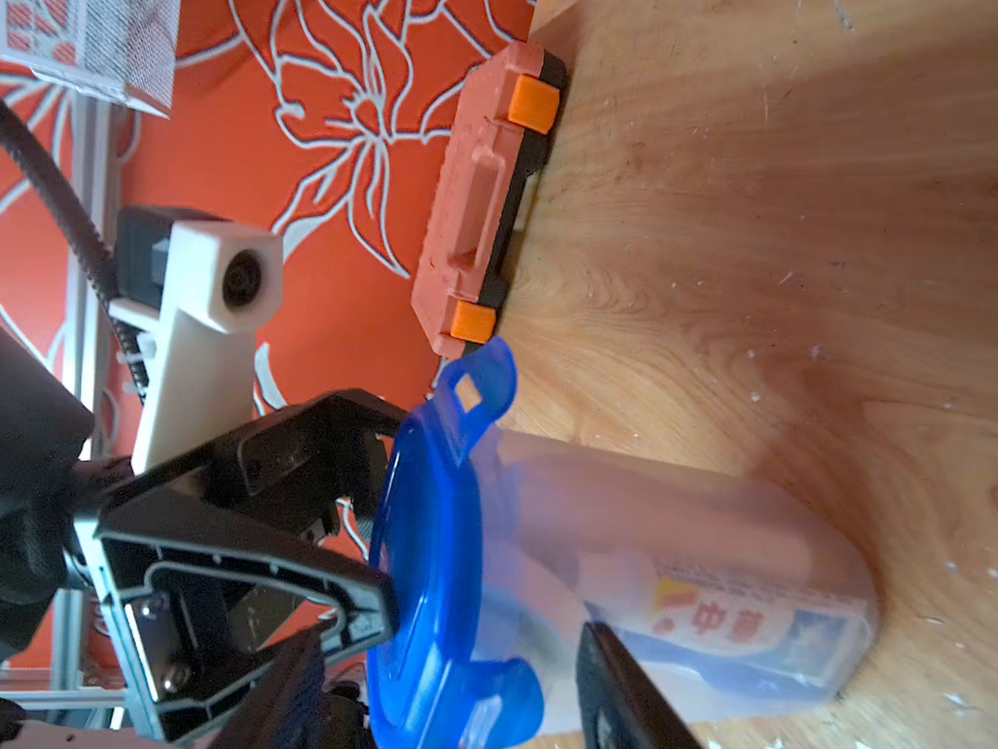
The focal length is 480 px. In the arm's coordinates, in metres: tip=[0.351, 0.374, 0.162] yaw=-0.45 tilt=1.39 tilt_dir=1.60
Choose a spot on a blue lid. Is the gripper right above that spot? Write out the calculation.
Blue lid: at (451, 706)
Spot straight below the gripper: (926, 682)
Error right in the image ≈ -0.018 m
Error up in the image ≈ -0.008 m
Image right, in the arm's axes = (cos(yaw), sin(yaw)) = (cos(-0.45), sin(-0.45)) = (0.900, -0.435)
Image up, in the arm's axes = (-sin(yaw), cos(yaw)) = (0.435, 0.900)
Move = error right × image right + error up × image up = -0.018 × (0.900, -0.435) + (-0.008) × (0.435, 0.900) = (-0.020, 0.001) m
New position = tip + move = (0.351, 0.374) + (-0.020, 0.001) = (0.331, 0.375) m
Length of the move = √((-0.020)² + 0.001²) = 0.02002 m
Lined up (within 0.02 m)? 0.02002 ≥ 0.02, so no
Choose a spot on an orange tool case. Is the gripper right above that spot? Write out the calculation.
Orange tool case: at (509, 97)
Spot straight below the gripper: (926, 682)
Error right in the image ≈ -0.088 m
Error up in the image ≈ 0.414 m
Image right, in the arm's axes = (cos(yaw), sin(yaw)) = (cos(-0.45), sin(-0.45)) = (0.900, -0.435)
Image up, in the arm's axes = (-sin(yaw), cos(yaw)) = (0.435, 0.900)
Move = error right × image right + error up × image up = -0.088 × (0.900, -0.435) + 0.414 × (0.435, 0.900) = (0.101, 0.411) m
New position = tip + move = (0.351, 0.374) + (0.101, 0.411) = (0.452, 0.785) m
Length of the move = √(0.101² + 0.411²) = 0.423 m
Lined up (within 0.02 m)? 0.423 ≥ 0.02, so no
